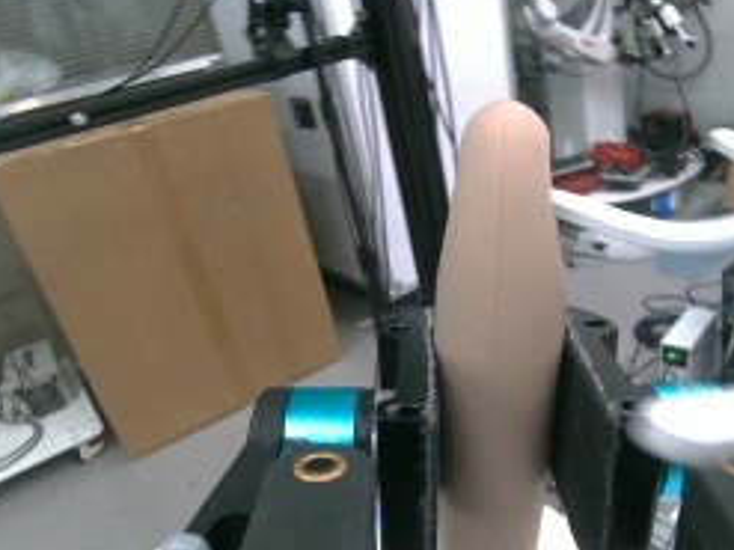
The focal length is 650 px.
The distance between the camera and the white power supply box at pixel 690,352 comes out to 167.8 cm.
